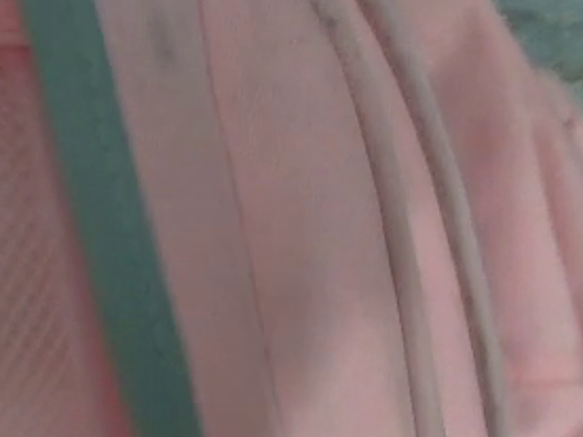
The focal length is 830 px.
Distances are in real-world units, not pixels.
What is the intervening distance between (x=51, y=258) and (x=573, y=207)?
0.368ft

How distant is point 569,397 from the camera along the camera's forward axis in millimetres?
175

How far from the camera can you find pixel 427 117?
165mm

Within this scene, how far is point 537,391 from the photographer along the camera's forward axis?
17.5 cm

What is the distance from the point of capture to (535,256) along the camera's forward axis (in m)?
0.175

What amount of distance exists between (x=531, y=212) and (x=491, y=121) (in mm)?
21

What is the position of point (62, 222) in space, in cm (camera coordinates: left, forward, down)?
(3.1, 11.6, 0.1)

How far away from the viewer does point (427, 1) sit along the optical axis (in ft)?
0.581

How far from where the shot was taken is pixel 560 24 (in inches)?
10.52

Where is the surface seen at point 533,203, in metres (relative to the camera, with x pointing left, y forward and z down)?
(-0.052, 0.175, -0.003)

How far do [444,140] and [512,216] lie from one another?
2.3 centimetres

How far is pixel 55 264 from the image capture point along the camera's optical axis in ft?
0.379

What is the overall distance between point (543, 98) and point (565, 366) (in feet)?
0.199

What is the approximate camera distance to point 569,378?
176 millimetres
